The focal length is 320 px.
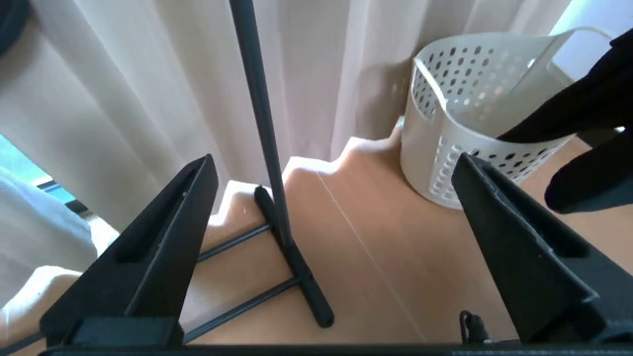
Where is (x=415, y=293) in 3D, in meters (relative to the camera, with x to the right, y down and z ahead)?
(0.243, 0.277, 0.764)

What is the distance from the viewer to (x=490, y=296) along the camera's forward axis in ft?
2.484

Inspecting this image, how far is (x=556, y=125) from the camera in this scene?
570 mm

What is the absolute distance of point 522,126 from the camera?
0.608m

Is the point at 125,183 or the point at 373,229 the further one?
the point at 373,229

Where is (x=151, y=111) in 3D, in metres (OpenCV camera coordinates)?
(-0.274, -0.111, 0.550)

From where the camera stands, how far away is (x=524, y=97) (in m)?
0.868

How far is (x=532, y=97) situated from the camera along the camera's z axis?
0.848 m

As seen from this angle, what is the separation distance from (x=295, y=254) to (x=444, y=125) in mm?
448

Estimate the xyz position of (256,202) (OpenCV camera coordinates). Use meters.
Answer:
(-0.157, 0.071, 0.903)

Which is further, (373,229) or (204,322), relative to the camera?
(373,229)

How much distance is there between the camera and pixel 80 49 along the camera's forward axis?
449 mm

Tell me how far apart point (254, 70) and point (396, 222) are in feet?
2.064

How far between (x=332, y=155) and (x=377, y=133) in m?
0.163

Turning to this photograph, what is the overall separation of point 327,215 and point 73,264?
2.058 ft

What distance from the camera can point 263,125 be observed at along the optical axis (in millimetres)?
438

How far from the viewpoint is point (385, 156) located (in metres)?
1.005

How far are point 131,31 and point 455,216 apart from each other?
834 mm

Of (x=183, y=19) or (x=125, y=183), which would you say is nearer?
(x=183, y=19)

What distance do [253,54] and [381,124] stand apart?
0.651 m

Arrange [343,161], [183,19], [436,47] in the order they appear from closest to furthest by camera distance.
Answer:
1. [183,19]
2. [436,47]
3. [343,161]

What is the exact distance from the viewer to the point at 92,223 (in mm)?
791

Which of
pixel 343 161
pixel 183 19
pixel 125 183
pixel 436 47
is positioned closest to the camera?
pixel 183 19
